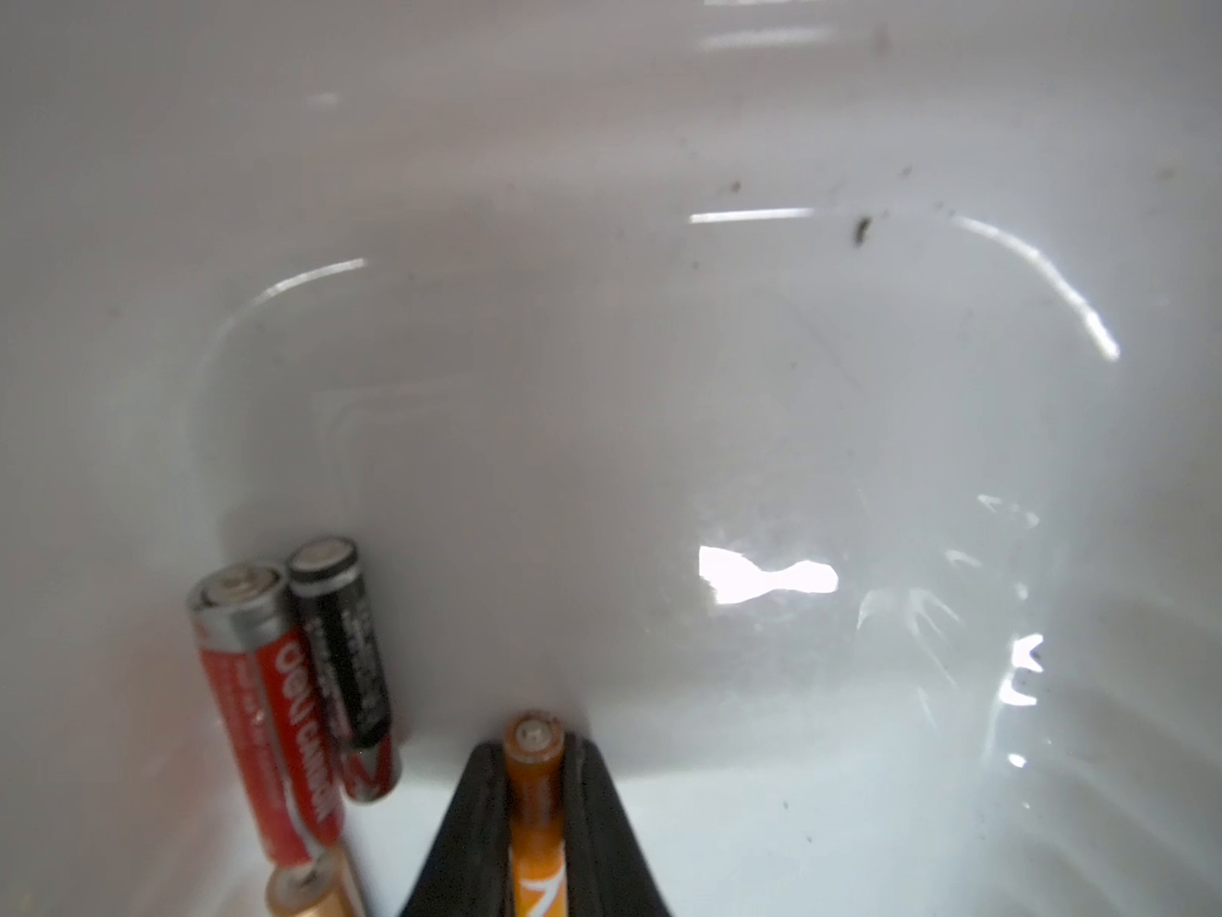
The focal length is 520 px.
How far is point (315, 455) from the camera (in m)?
0.076
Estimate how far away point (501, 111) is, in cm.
6.2
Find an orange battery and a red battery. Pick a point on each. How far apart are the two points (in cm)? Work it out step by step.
Orange battery: pixel (533, 733), depth: about 8.8 cm
Red battery: pixel (243, 616), depth: about 7.4 cm
Gap across the image: about 4.7 cm
Depth gap = 8.8 - 7.4 = 1.4 cm
Total distance = sqrt(gap across the image^2 + depth gap^2) = sqrt(4.7^2 + 1.4^2) = 4.9 cm
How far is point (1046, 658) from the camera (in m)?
0.084
